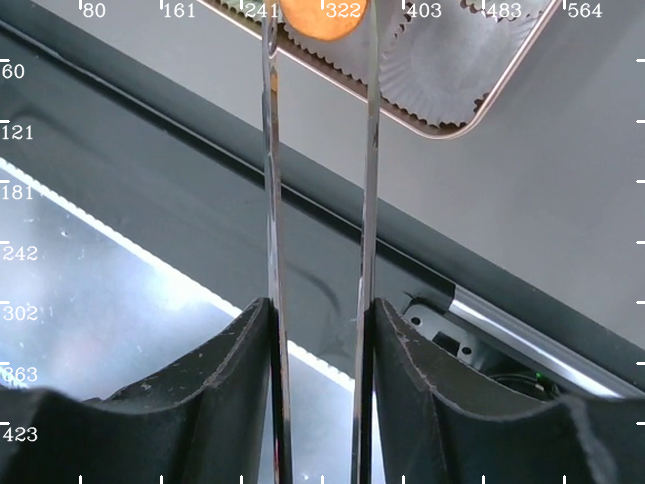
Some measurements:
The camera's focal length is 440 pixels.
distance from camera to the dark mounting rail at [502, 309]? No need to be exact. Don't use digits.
twelve inches
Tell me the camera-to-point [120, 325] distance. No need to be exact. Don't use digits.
eighteen inches
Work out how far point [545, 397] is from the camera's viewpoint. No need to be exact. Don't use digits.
eleven inches
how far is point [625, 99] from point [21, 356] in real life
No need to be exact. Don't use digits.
twenty-eight inches
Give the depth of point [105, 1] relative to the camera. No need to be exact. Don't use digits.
twelve inches
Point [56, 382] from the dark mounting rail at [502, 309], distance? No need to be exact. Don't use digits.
twenty-three inches
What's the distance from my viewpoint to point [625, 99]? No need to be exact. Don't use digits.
eight inches
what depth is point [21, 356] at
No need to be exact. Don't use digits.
twenty-three inches
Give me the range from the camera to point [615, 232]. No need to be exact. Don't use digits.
ten inches
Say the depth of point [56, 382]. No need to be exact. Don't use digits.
twenty-three inches
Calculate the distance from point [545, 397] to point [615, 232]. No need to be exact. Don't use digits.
four inches
